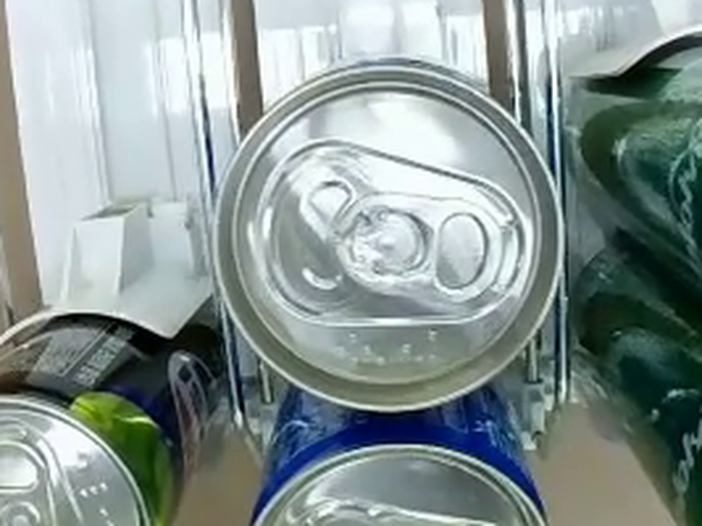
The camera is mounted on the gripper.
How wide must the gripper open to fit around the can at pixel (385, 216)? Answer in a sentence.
That'd be about 0.050 m.
